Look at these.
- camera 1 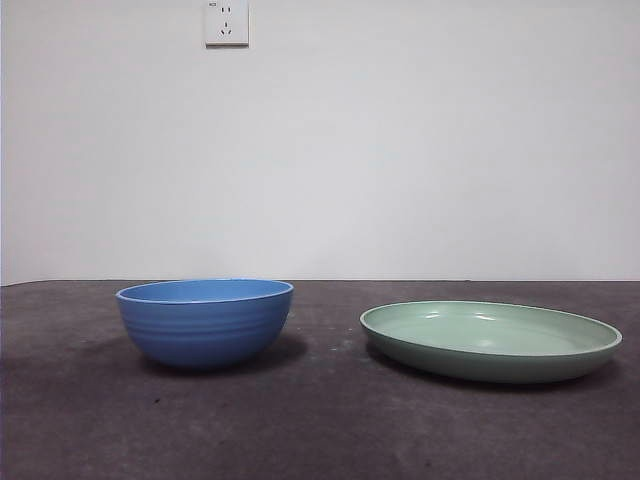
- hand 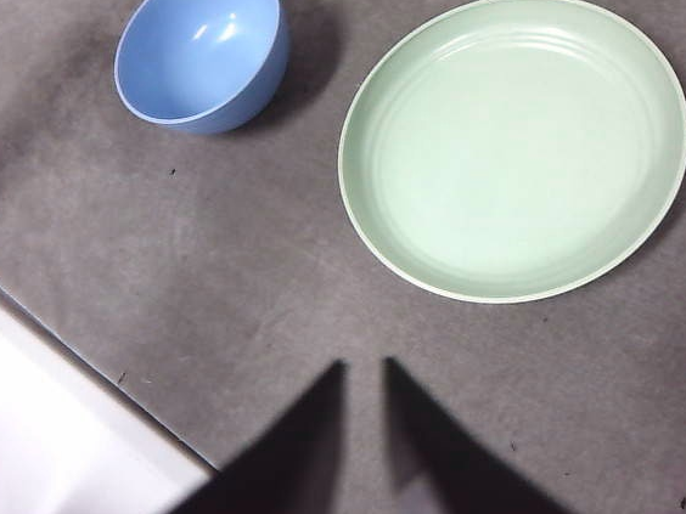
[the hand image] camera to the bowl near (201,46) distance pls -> Its depth is about 44.6 cm.
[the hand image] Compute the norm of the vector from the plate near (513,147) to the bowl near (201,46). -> The distance is about 26.6 cm.
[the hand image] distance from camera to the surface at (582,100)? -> 33.3 cm, roughly.
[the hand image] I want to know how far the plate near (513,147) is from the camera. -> About 34.1 cm.
